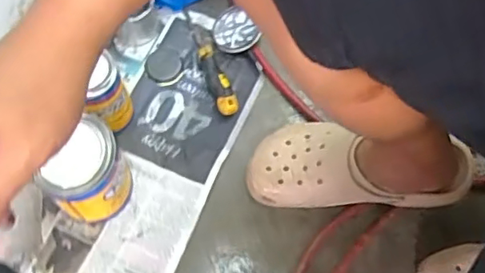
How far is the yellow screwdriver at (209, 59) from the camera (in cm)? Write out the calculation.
Edge pixels: (187, 13), (231, 117)
Physical size parallel to the image plane ~ 17.0 cm
Size in pixels = sqrt((231 - 187)**2 + (117 - 13)**2) = 113 px
Focal length ~ 560 px
Depth = focal length * physical size / size in pixels = 560 * 17.0 / 113 = 84.2 cm
